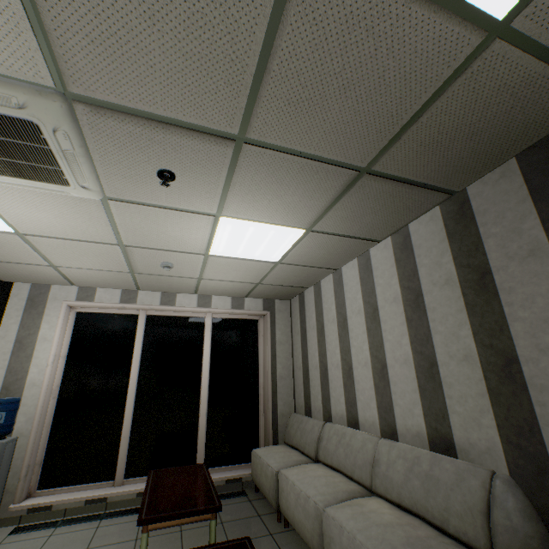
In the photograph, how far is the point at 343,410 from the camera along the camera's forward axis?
12.5ft

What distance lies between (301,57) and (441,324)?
2378 millimetres

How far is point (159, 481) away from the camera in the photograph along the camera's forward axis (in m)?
3.52

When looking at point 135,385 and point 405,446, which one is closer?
point 405,446

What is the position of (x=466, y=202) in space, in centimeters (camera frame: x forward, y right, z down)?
(240, 168, -63)

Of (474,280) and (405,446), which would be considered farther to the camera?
(405,446)

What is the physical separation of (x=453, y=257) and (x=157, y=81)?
2606mm

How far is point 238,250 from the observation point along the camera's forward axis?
352cm

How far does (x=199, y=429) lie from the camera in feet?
15.7

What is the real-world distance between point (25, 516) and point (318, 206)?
5498 mm

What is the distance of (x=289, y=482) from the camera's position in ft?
10.9

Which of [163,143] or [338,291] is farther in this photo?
[338,291]

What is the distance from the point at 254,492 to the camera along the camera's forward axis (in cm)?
442

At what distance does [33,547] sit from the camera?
3117 millimetres

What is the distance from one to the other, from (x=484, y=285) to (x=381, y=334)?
1.29 meters

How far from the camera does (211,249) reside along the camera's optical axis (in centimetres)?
346

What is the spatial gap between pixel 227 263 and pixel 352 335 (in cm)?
201

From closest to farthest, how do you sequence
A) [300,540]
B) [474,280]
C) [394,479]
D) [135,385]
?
[474,280] → [394,479] → [300,540] → [135,385]

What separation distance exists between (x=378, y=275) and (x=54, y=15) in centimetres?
334

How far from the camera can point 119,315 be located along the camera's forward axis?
16.4 feet

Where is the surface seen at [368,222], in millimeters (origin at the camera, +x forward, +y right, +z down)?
(2926, 1001, -553)

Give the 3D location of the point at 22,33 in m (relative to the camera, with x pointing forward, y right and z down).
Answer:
(1.25, -1.15, -1.10)

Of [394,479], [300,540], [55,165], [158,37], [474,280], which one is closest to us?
[158,37]
